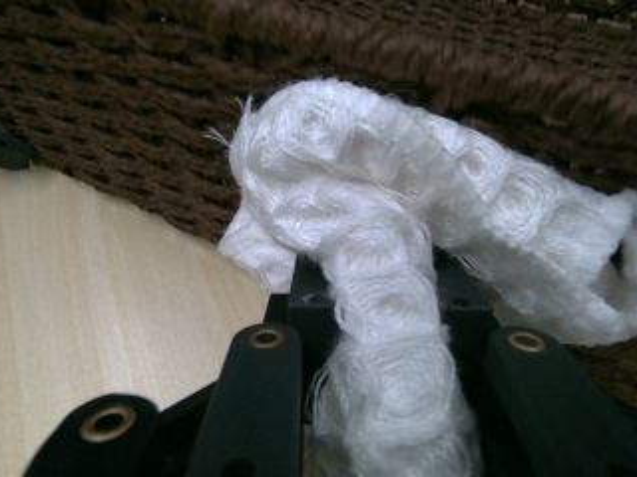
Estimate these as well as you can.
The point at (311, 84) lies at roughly 7.6 cm from the camera.
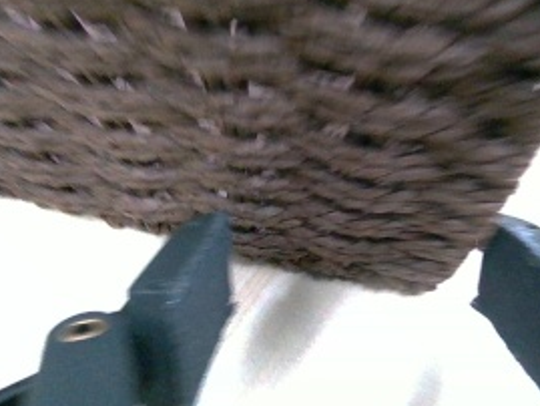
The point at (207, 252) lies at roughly 8.3 cm from the camera.
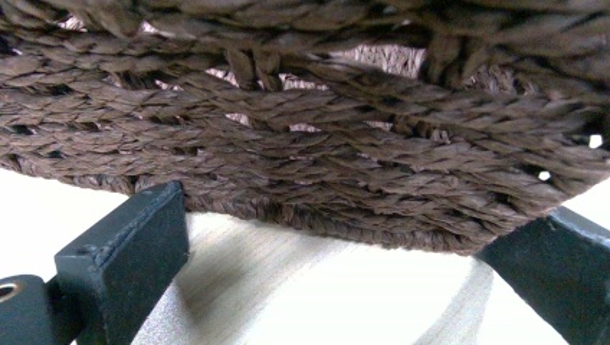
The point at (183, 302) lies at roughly 8.2 cm from the camera.
